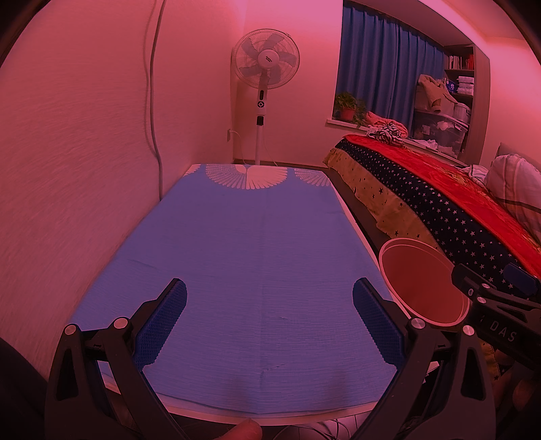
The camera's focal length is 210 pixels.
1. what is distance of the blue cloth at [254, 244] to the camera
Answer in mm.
368 mm
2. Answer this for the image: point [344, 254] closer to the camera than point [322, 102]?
yes
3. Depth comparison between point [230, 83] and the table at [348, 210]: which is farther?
point [230, 83]
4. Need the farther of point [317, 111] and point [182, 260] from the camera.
point [317, 111]
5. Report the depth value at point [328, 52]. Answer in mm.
1214 mm
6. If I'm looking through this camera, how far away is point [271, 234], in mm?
395 mm
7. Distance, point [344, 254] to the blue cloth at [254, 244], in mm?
162 mm
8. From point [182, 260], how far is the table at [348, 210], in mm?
399 mm
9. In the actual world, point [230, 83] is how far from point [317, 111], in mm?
746 mm
